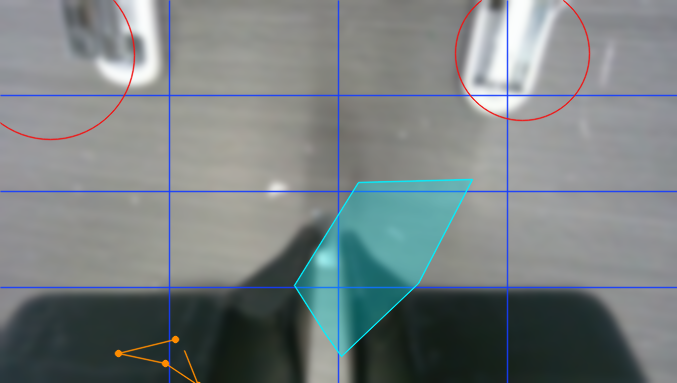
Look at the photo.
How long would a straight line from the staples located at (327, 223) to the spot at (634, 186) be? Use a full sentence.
The Euclidean distance from the staples located at (327, 223) to the spot at (634, 186) measures 13.9 cm.
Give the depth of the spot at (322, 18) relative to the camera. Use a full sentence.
The range from the camera to the spot at (322, 18) is 14.7 cm.
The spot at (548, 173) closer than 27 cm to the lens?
yes
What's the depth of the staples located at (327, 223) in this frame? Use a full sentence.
Along the camera's viewing axis, the staples located at (327, 223) are 14.3 cm out.
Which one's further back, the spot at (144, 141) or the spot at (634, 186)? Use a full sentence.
Comparing the spot at (634, 186) and the spot at (144, 141), the more distant object is the spot at (144, 141).
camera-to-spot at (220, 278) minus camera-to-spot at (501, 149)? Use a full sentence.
The depth of the spot at (220, 278) exceeds that of the spot at (501, 149) by 4.5 cm.
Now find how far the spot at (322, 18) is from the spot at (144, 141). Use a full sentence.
The distance from the spot at (144, 141) to the spot at (322, 18) is 10.9 cm.
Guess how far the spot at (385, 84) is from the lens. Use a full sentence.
Seen from the camera, the spot at (385, 84) lies at a depth of 15.3 cm.
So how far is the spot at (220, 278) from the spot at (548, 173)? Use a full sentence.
The spot at (220, 278) and the spot at (548, 173) sit about 18.0 cm from each other.
